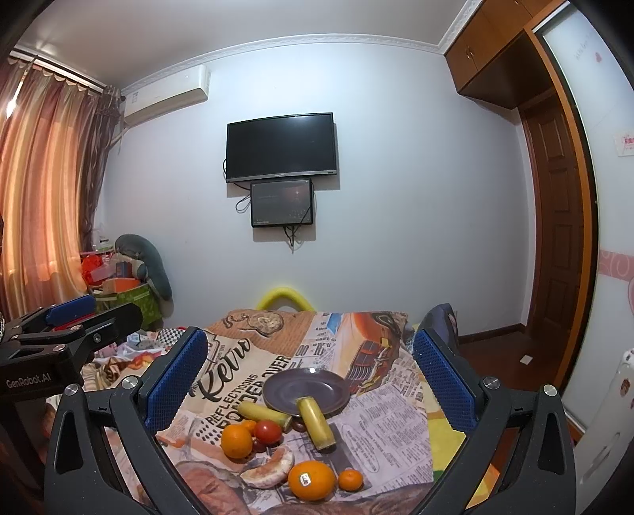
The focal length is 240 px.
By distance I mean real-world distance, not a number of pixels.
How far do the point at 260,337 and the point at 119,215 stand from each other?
183.8 centimetres

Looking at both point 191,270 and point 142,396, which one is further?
point 191,270

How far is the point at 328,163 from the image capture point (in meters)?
1.434

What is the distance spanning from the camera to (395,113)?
1425mm

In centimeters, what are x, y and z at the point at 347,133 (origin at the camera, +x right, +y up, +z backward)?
(25.1, 86.2, -146.8)

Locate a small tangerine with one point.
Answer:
[351,479]

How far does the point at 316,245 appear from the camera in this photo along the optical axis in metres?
1.579

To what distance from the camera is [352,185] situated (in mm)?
1515

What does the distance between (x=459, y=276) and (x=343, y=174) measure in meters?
1.108

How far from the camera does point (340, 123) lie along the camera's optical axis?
4.791 ft

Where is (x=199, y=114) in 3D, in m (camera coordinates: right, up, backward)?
(-0.846, 1.134, -1.485)

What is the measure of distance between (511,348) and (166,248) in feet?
9.299

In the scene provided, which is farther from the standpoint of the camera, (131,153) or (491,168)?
(131,153)

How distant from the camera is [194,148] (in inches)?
60.06

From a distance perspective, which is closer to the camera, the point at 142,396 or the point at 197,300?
the point at 142,396

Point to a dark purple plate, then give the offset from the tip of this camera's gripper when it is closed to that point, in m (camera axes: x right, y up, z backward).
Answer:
[305, 388], offset (-0.011, -0.257, -0.388)

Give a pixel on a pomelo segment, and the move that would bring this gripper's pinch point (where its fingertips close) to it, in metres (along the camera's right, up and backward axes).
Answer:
[268, 468], offset (-0.064, -0.272, -0.138)

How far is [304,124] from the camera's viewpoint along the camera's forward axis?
4.595ft

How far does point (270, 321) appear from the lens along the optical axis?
0.852 meters

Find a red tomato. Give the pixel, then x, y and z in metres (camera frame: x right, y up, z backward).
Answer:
[268, 431], at (-0.071, -0.287, -0.341)

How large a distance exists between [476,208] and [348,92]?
1.258 m
